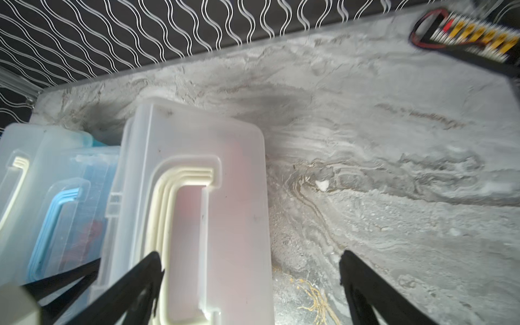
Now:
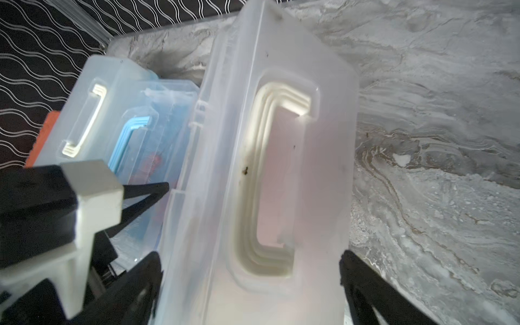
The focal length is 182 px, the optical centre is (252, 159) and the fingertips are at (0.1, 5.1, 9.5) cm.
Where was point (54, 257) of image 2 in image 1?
out of view
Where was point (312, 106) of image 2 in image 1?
[215, 176]
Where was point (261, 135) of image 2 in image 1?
[162, 223]
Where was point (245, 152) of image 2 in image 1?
[147, 244]
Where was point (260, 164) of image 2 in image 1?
[165, 248]
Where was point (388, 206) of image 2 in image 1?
[318, 229]
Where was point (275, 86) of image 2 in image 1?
[173, 172]
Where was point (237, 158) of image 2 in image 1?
[135, 258]
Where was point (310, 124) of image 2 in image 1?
[214, 193]
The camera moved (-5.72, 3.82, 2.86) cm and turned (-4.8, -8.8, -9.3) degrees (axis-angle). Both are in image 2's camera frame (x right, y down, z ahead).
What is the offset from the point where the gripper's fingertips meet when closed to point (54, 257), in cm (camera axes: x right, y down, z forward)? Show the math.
Same point in image 1: out of view, so can't triangulate
Depth by eye ≈ 11.8 cm
Right of the camera ≈ -12.9 cm
Down from the camera ≈ 6.0 cm
From the fingertips = (right, down, depth) - fingertips = (-12.9, 6.0, 11.8) - (0.1, 5.1, 9.5) = (-13.0, 0.9, 2.3) cm
Between the fingers? no
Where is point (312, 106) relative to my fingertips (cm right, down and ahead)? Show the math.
Same point in image 1: (215, 176)
Lens distortion: small
Without the rotation = (215, 176) rotated by (4.8, 8.8, 9.3) degrees = (242, 157)
Shift in x = 242 - 312 = -70 px
Pixels from centre = 242 - 252 = -10 px
Depth = (focal length · move right - pixels from centre · move ahead) / shift = (182 · (-5.72) - (-10) · 2.86) / (-70) = (-1041.04 - (-28.6)) / (-70) = -1012.44 / (-70) = 14.5 cm
Right of the camera ≈ 4.8 cm
Down from the camera ≈ -3.9 cm
From the fingertips = (right, down, depth) - fingertips = (4.8, -3.9, 14.5) - (0.1, 5.1, 9.5) = (4.7, -9.0, 5.0) cm
Between the fingers? no
